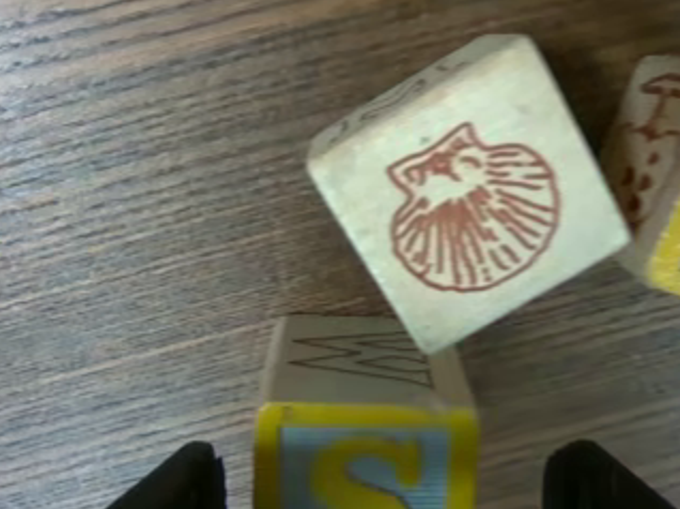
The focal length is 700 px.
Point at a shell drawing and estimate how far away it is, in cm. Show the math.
Location: (473, 223)
Endpoints: (394, 253), (548, 165)
Span in the image = sqrt((548 - 394)^2 + (253 - 165)^2) = 177 px
Actual span: about 2.1 cm
Depth = focal length * actual span / span in the image = 700 * 2.1 / 177 = 8.3 cm
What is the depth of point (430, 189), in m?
0.08
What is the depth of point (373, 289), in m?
0.12
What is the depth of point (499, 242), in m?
0.09
